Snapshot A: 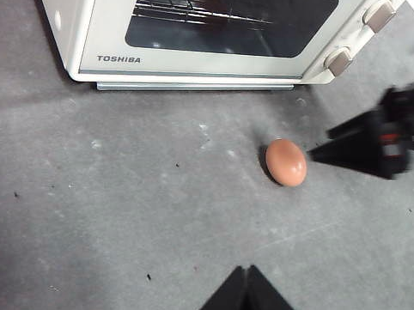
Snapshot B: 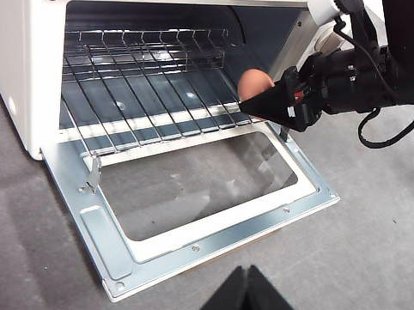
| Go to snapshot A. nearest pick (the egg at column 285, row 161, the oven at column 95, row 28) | the oven |
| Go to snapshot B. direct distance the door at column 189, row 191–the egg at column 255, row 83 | 5.8 inches |
